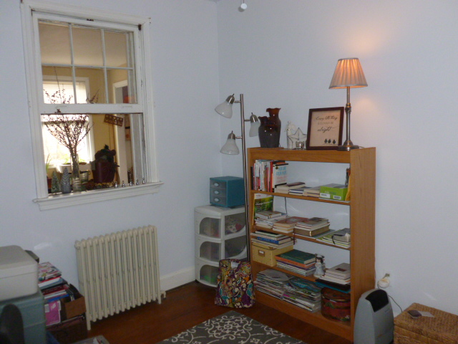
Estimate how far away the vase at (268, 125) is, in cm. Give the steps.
Edges: (269, 107), (269, 148)
Actual size ≈ 30.7 cm
Size in the image = 148 - 107 = 41 px
Focal length ≈ 370 px
Distance = focal length · actual size / size in the image = 370 · 30.7 / 41 = 277.0 cm
